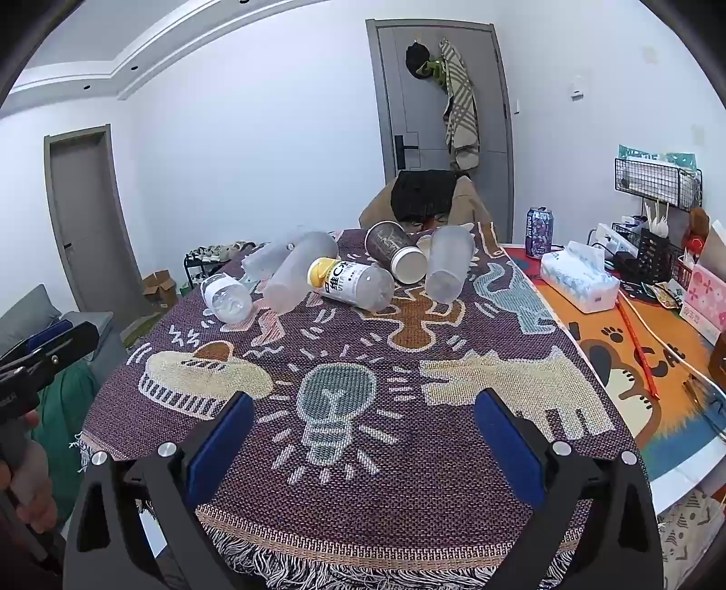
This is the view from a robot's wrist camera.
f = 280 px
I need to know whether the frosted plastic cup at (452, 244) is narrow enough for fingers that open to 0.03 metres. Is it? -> no
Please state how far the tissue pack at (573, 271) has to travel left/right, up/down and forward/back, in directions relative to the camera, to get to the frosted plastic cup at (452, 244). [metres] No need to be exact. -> left by 0.19 metres, then up by 0.05 metres, then forward by 0.08 metres
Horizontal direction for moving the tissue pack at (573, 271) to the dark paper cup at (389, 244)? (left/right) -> left
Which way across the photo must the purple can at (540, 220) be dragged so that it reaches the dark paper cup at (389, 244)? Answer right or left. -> left
